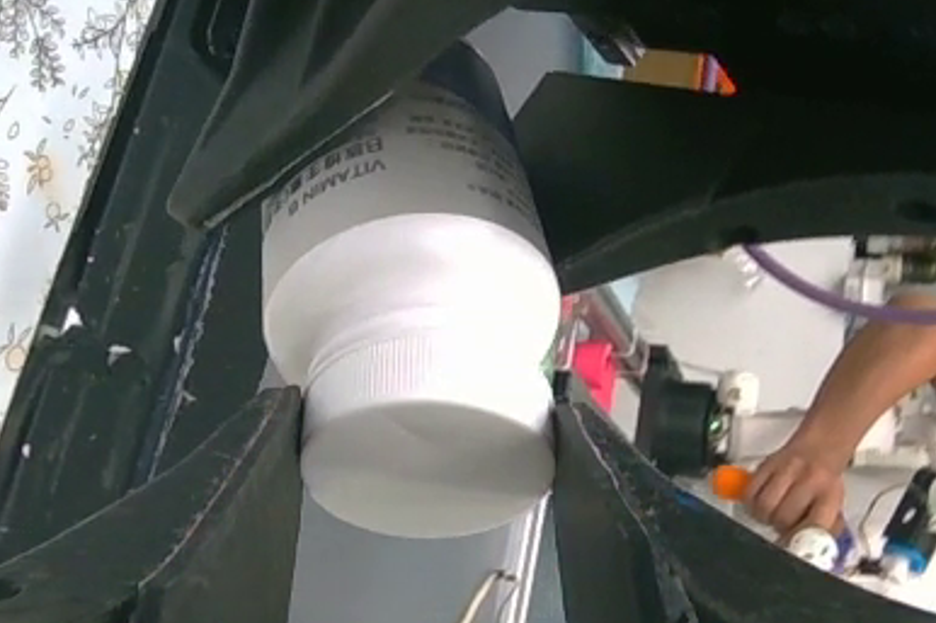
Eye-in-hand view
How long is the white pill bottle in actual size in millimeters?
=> 68 mm
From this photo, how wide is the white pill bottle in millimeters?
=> 48 mm
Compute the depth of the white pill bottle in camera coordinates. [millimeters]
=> 142 mm
